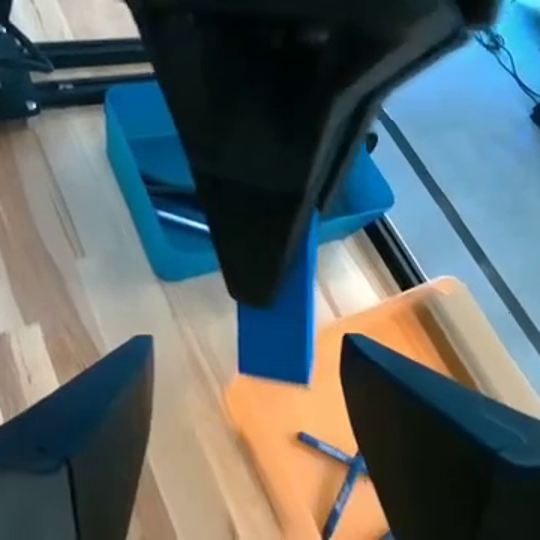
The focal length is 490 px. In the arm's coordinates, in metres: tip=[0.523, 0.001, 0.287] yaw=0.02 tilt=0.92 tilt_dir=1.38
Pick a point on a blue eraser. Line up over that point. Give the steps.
Blue eraser: at (276, 329)
Spot straight below the gripper: (118, 493)
Gap right in the picture ~ 0.012 m
Gap up in the picture ~ 0.014 m
Picture right, in the arm's axes = (cos(yaw), sin(yaw)) = (cos(0.02), sin(0.02)) = (1.000, 0.020)
Picture up, in the arm's axes = (-sin(yaw), cos(yaw)) = (-0.020, 1.000)
Move = gap right * picture right + gap up * picture up = 0.012 * (1.000, 0.020) + 0.014 * (-0.020, 1.000) = (0.012, 0.014) m
Goal = tip + move = (0.523, 0.001) + (0.012, 0.014) = (0.535, 0.015) m
Distance to move = sqrt(0.012**2 + 0.014**2) = 0.018 m
Lined up already (within 0.02 m)? 0.018 < 0.02, so yes
